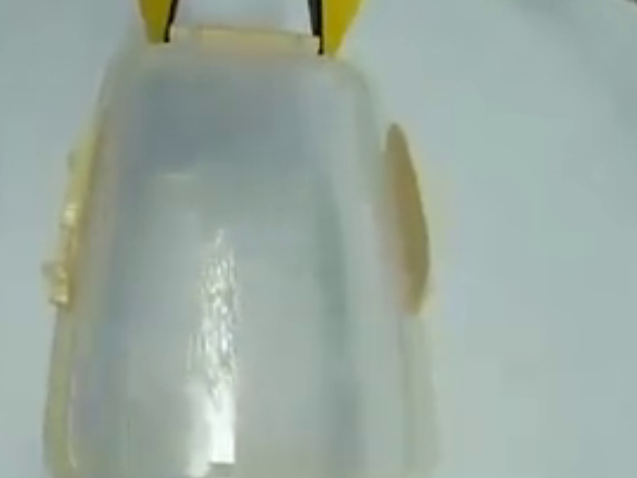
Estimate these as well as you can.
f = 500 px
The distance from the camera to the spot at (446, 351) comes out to 9.4 inches.
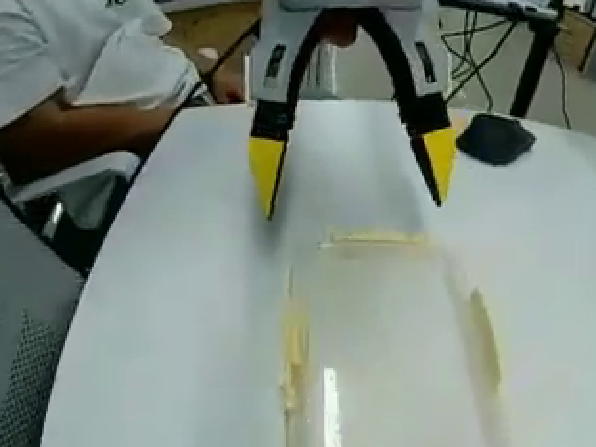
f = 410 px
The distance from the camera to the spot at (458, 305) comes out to 9.1 inches.
